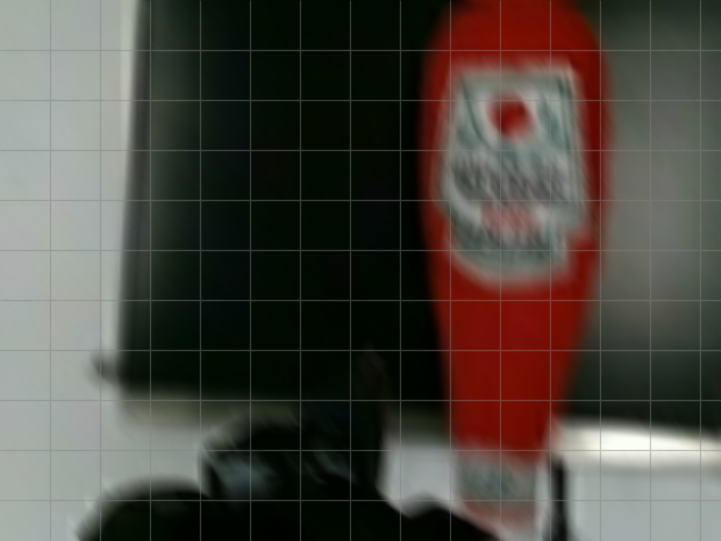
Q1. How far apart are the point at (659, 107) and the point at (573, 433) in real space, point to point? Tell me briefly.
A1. They're about 15.9 centimeters apart.

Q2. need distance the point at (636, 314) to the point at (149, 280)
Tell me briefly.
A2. Best guess: 23.0 centimeters.

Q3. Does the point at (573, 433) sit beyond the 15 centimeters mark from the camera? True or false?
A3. true

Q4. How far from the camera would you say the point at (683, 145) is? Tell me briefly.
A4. It's roughly 31.8 centimeters from the lens.

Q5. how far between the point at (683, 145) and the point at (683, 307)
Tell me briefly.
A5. ~7.7 centimeters

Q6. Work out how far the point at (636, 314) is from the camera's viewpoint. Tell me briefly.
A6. Roughly 31.8 centimeters from the viewpoint.

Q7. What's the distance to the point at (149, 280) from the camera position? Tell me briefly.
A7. It's about 33.8 centimeters away.

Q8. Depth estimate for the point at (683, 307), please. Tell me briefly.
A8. It's roughly 31.7 centimeters from the lens.

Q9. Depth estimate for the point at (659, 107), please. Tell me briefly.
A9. Approximately 31.8 centimeters.

